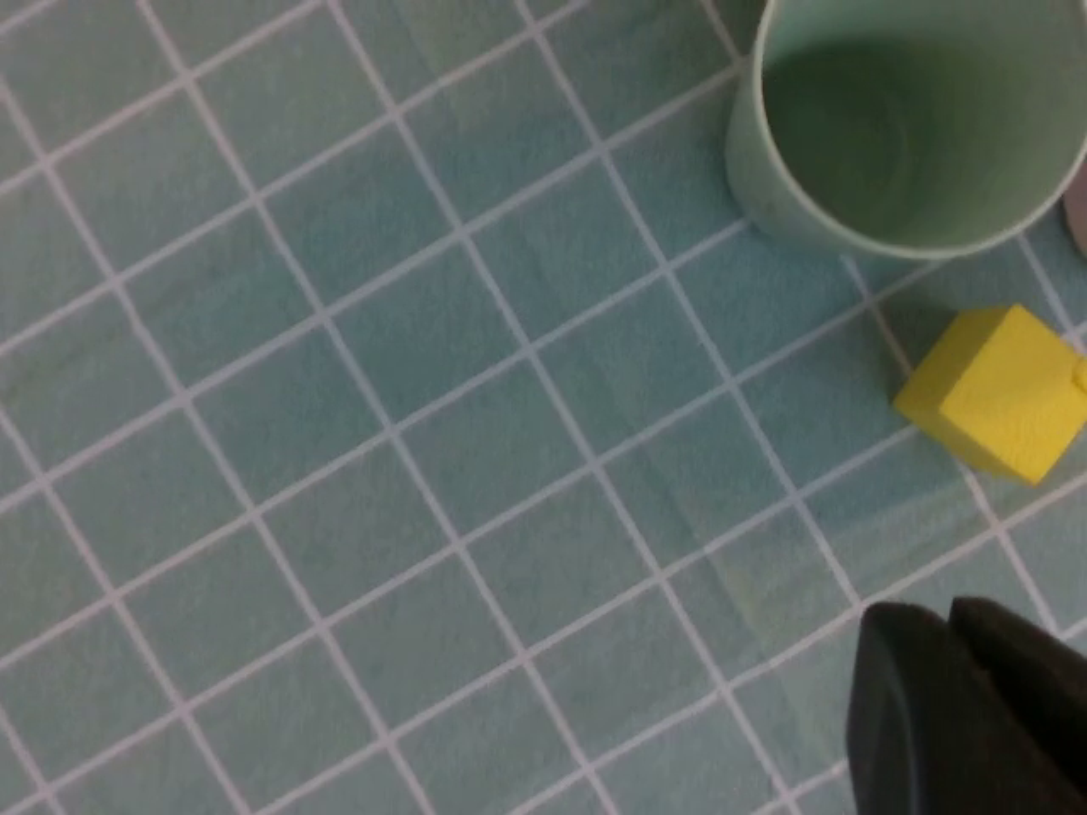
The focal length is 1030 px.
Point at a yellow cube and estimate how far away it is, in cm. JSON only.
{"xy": [997, 391], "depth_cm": 28.2}
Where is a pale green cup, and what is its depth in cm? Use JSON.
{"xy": [904, 128], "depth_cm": 31.3}
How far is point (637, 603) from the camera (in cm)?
31.6
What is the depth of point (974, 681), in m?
0.094
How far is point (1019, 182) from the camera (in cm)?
24.5
